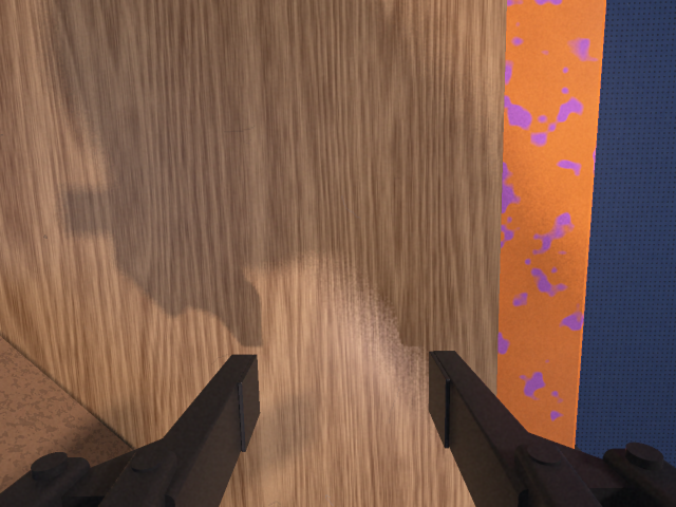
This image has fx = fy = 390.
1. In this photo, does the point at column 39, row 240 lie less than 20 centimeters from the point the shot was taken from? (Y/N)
Y
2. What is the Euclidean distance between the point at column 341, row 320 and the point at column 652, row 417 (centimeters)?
The distance separating the point at column 341, row 320 and the point at column 652, row 417 is roughly 92.7 centimeters.
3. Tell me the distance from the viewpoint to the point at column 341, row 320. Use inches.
Measured from the camera, the point at column 341, row 320 is 5.4 inches away.
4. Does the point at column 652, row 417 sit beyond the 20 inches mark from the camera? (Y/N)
Y
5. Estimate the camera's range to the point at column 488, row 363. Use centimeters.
From where the picture was taken, the point at column 488, row 363 is about 13.7 centimeters away.
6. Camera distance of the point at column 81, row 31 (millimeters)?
Measured from the camera, the point at column 81, row 31 is 128 millimeters away.
